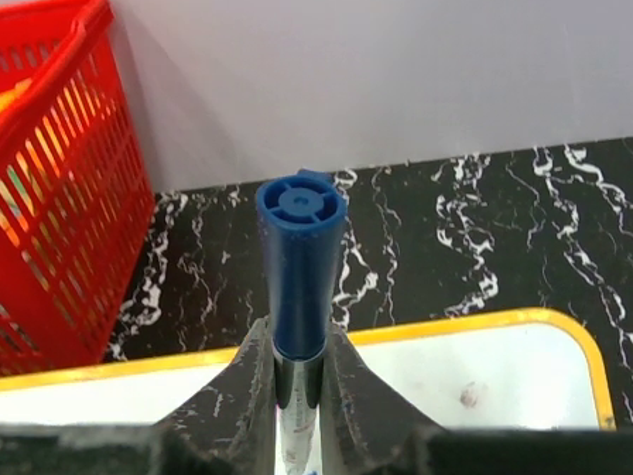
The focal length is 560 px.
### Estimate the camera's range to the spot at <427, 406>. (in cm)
About 21.8 cm from the camera.

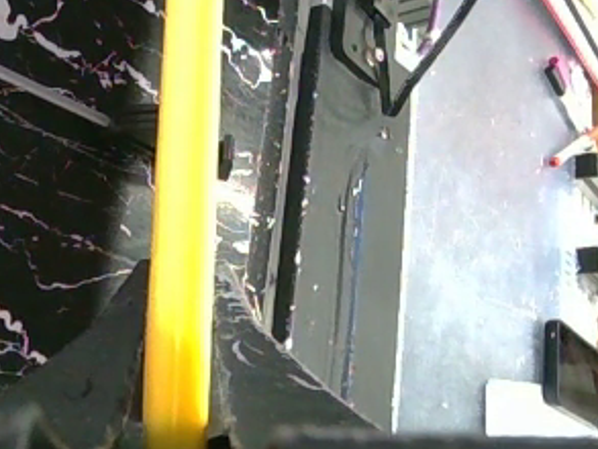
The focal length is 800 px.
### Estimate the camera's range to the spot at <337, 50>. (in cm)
About 52.0 cm from the camera.

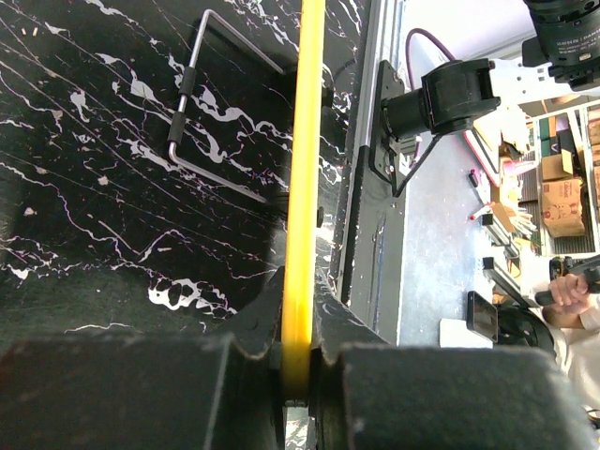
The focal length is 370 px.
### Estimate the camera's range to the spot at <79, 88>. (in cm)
About 24.7 cm from the camera.

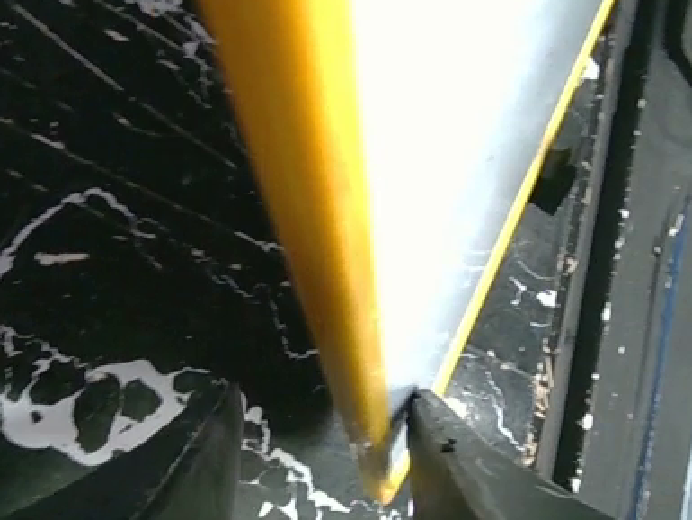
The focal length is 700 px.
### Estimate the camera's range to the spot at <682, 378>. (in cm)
About 37.8 cm from the camera.

